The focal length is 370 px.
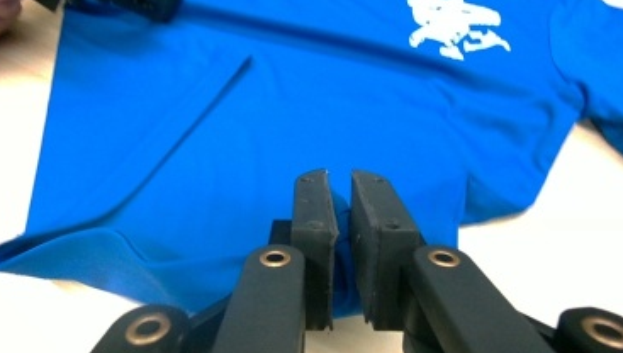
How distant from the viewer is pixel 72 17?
249 mm

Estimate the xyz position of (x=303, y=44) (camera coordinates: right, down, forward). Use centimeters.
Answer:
(-0.6, -8.7, 24.3)

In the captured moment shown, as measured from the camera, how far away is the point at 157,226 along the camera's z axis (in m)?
0.168

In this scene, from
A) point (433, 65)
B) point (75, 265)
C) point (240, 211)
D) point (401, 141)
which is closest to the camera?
point (75, 265)

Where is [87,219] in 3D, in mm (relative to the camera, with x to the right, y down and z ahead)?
(-102, 20, 166)

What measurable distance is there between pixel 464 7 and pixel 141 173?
24.5 centimetres

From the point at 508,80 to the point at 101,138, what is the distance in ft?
0.776

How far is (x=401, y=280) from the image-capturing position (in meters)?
0.077

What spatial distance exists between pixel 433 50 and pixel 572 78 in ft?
0.268

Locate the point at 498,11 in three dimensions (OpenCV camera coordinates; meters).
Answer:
(0.134, -0.119, 0.266)

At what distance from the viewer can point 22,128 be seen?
0.680ft

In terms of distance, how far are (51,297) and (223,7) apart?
0.664 ft

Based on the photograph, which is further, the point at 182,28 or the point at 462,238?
the point at 182,28

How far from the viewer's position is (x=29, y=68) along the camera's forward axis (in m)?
0.234

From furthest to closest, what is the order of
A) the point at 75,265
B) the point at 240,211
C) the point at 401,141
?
the point at 401,141 > the point at 240,211 > the point at 75,265

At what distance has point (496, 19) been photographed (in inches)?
10.27

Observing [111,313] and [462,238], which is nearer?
[111,313]

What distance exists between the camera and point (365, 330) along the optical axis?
152mm

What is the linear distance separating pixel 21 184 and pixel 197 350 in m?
0.185

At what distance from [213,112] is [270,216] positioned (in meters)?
0.078

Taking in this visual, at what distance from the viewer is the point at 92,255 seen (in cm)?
14.7

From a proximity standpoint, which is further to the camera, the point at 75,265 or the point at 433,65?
the point at 433,65

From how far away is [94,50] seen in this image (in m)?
0.237
